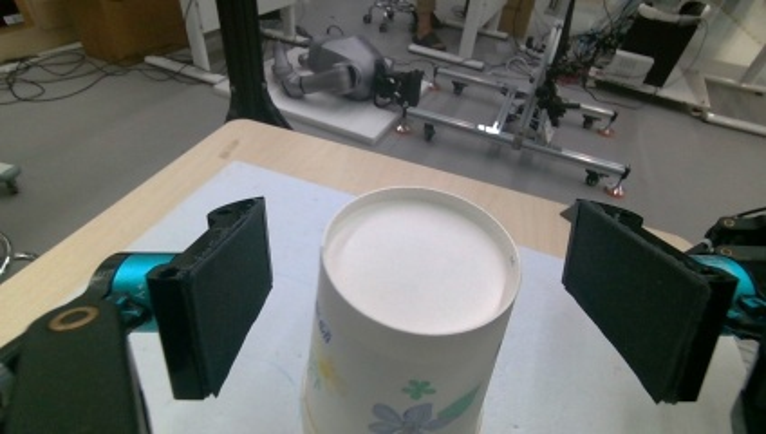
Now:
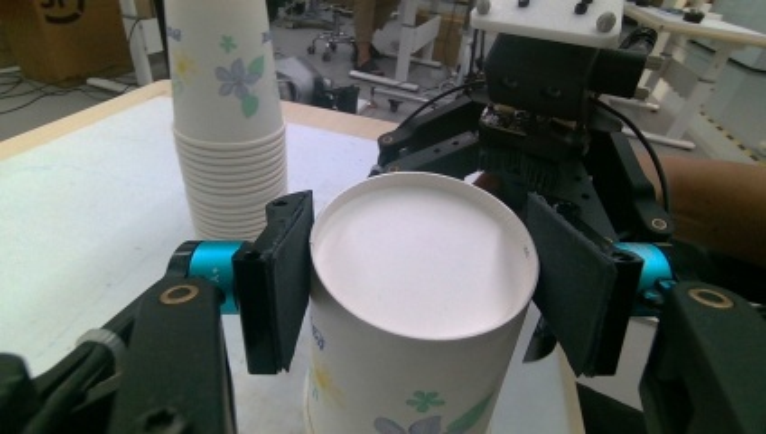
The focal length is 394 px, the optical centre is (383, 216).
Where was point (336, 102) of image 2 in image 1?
[399, 88]
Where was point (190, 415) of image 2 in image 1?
on the gripper
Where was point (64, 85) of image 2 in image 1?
[123, 64]
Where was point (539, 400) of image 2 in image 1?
out of view
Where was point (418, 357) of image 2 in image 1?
moved
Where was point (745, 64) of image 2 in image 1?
out of view
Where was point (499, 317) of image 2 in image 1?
on the gripper
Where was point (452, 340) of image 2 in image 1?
moved
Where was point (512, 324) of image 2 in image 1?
on the gripper
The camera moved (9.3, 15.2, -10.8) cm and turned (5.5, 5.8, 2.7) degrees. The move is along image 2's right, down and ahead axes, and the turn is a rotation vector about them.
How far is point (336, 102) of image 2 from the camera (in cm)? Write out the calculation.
Same point in image 1: (399, 88)
Lens distortion: small
With the camera's turn undone = (399, 88) rotated by (-5.5, -5.8, -2.7) degrees = (354, 129)
Parallax in y = 129 - 102 = 27 px
Pixels from centre = 129 - 216 = -87 px
Depth = (focal length * move down - pixels from centre * move ahead) / parallax = (394 * 15.2 - (-87) * (-10.8)) / 27 = (5988.8 - 939.6) / 27 = 5049.2 / 27 = 187.0 cm
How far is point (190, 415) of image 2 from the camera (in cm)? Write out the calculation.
Same point in image 1: it moves with the camera, so can't triangulate
Depth by eye ≈ 4.7 cm
